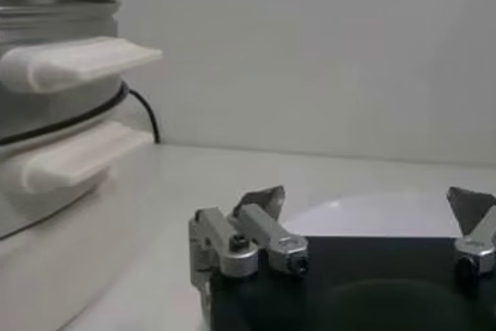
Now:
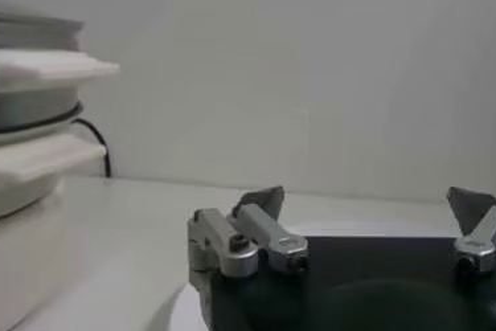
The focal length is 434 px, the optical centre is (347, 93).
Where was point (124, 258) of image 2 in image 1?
[180, 233]
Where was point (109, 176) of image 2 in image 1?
[159, 142]
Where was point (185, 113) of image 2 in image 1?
[229, 80]
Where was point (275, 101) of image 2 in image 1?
[319, 66]
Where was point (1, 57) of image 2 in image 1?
[39, 58]
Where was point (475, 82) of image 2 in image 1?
out of view
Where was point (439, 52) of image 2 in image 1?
[494, 10]
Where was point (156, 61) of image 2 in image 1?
[197, 28]
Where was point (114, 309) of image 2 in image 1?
[173, 288]
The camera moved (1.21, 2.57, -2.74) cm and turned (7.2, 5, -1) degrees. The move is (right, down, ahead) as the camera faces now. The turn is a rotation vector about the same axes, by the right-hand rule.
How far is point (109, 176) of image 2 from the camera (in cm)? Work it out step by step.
Same point in image 1: (159, 142)
Lens distortion: small
Corrected for the turn = (159, 142) rotated by (-7.2, -5, 1) degrees = (106, 198)
Parallax in y = 198 − 176 = 22 px
Pixels from centre = 198 − 93 = 105 px
Depth = (focal length × move down − pixels from centre × move ahead) ÷ parallax = (434 × 2.57 − 105 × (-2.74)) ÷ 22 = (1115.38 − (-287.7)) ÷ 22 = 1403.08 ÷ 22 = 63.8 cm
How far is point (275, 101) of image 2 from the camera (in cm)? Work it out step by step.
Same point in image 1: (319, 66)
Lens distortion: small
Corrected for the turn = (319, 66) rotated by (-7.2, -5, 1) degrees = (281, 120)
Parallax in y = 120 − 101 = 19 px
Pixels from centre = 120 − 93 = 27 px
Depth = (focal length × move down − pixels from centre × move ahead) ÷ parallax = (434 × 2.57 − 27 × (-2.74)) ÷ 19 = (1115.38 − (-73.98)) ÷ 19 = 1189.36 ÷ 19 = 62.6 cm
